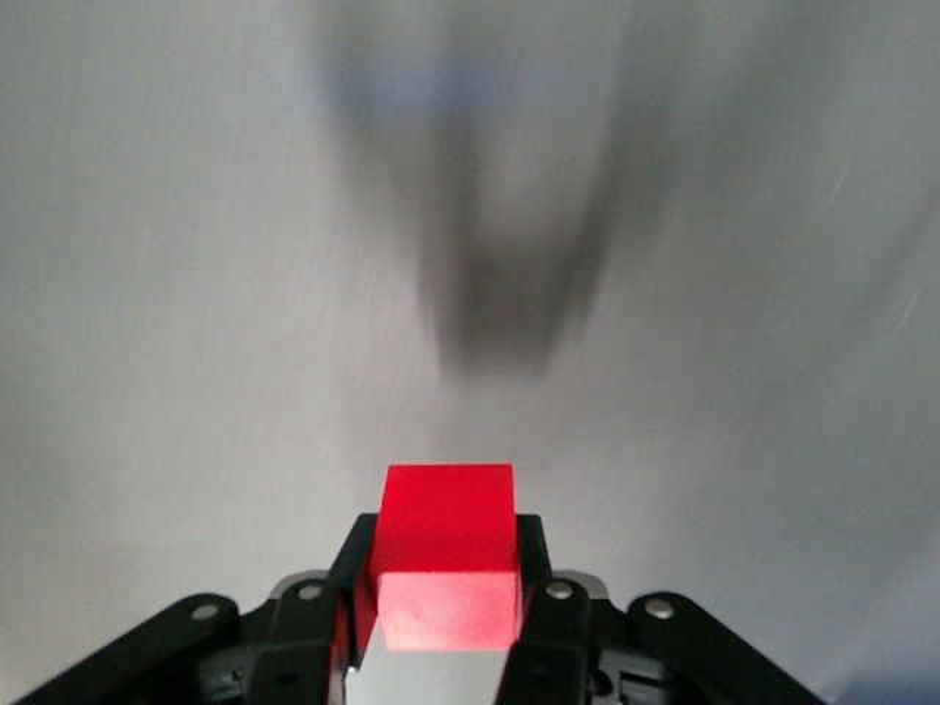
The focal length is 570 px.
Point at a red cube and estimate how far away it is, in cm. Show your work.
Position in the image: (445, 551)
Edge pixels: (445, 466), (445, 649)
Apparent span = 649 − 466 = 183 px
Real span ≈ 4.5 cm
Depth = focal length × real span / apparent span = 570 × 4.5 / 183 = 14.0 cm
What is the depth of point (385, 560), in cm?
12.9
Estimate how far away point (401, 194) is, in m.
0.162
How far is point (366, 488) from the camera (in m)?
0.229
